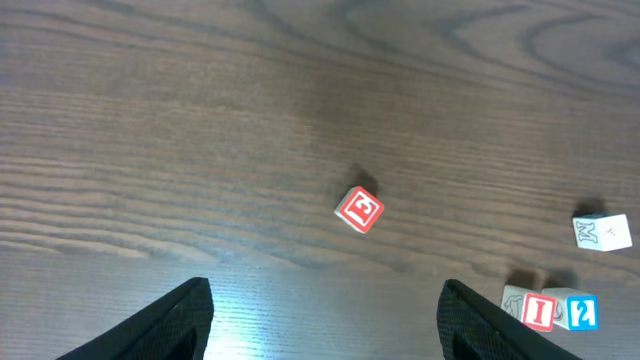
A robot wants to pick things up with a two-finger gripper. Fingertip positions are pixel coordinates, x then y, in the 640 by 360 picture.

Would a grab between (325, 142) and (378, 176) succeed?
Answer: No

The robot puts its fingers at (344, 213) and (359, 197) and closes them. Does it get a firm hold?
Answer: No

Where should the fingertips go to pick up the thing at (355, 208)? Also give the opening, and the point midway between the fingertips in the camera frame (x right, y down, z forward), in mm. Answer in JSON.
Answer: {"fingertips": [[333, 191], [378, 227]], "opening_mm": 53, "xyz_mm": [31, 27, 301]}

